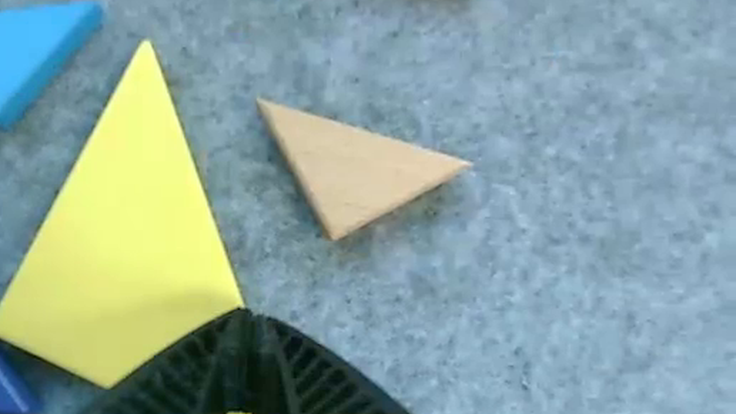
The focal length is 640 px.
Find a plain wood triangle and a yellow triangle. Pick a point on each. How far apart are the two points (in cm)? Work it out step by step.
Plain wood triangle: pixel (354, 167), depth ≈ 13.3 cm
Yellow triangle: pixel (126, 251), depth ≈ 13.0 cm
Offset in the image plane ≈ 5.0 cm
Depth offset = 13.3 - 13.0 = 0.3 cm
Distance = sqrt(offset in the image plane^2 + depth offset^2) = sqrt(5.0^2 + 0.3^2) = 5.0 cm
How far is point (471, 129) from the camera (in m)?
0.15
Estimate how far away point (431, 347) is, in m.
0.14
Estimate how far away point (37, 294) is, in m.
0.13
